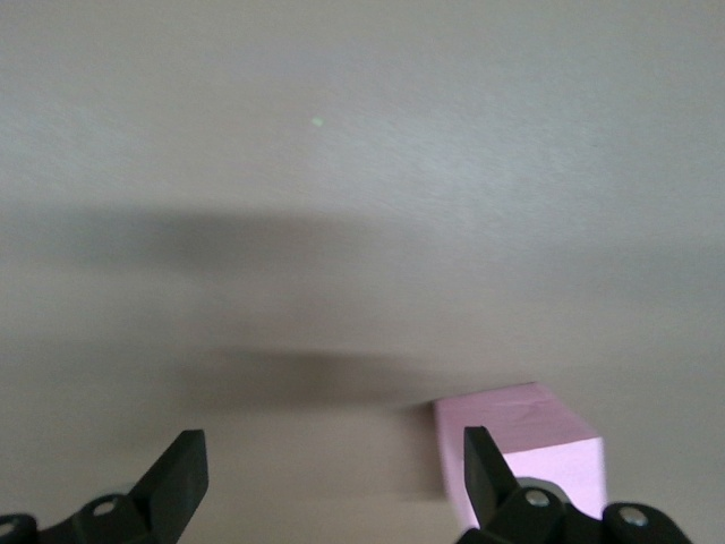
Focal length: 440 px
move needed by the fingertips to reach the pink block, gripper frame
Right: 92 mm, then down: 19 mm, then forward: 28 mm.
